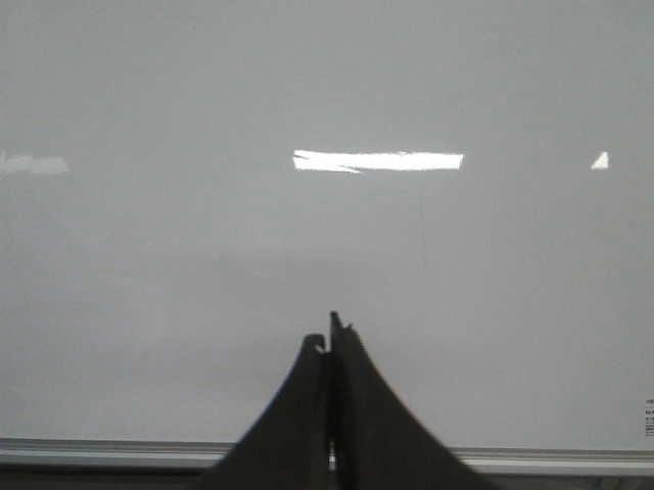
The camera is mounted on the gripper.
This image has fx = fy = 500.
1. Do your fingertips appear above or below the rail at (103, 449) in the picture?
The fingertips appear above the rail at (103, 449) in the picture.
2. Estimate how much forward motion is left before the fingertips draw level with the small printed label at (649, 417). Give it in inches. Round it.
About 8 in, forward only.
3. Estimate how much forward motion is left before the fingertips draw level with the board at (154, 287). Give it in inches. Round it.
About 9 in, forward only.
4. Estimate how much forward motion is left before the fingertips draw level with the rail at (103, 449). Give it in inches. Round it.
About 8 in, forward only.
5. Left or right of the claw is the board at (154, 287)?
Going by the photo, left.
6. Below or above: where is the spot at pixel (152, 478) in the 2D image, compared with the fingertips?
In the 2D image, the spot at pixel (152, 478) is below the fingertips.
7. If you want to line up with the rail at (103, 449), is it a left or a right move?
For the rail at (103, 449), it's left.
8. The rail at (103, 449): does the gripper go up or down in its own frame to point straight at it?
In the gripper's own frame, pointing straight at the rail at (103, 449) requires the gripper to move down.
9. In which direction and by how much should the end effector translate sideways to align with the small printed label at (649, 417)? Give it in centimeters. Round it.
It comes to 23 cm right.
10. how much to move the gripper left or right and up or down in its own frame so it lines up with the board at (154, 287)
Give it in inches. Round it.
It's 5 in left and 4 in down in the gripper's frame.
